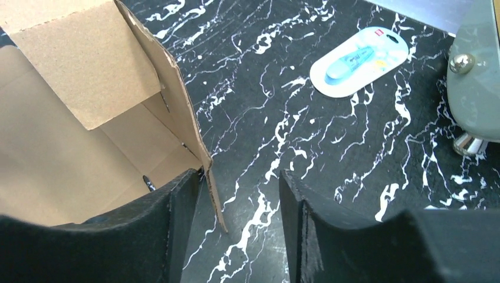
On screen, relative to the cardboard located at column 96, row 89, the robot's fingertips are lower.
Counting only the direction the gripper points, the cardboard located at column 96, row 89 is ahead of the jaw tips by 3.9 cm.
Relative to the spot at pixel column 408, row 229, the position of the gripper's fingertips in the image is higher.
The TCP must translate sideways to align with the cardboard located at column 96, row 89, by 8.2 cm left.
